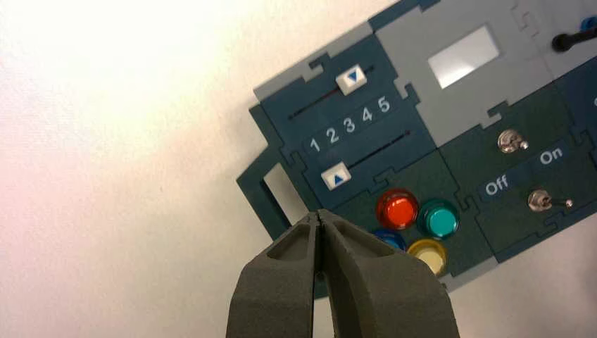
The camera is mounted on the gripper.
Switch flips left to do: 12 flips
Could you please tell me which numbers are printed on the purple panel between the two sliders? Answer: The panel is dark blue, with 1 to 5.
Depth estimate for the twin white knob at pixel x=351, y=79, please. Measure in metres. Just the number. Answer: 0.212
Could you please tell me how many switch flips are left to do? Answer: There are 12 flips left to do.
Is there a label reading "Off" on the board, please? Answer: Yes, the word "Off" is printed in white on the board.
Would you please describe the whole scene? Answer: A dark blue, green and grey control board lies at an angle on a pale surface, with dark gripper fingers reaching in from the bottom edge. The board has two sliders with numbers between them, a group of colored round buttons, metal toggle switches and a small blank rectangular panel.
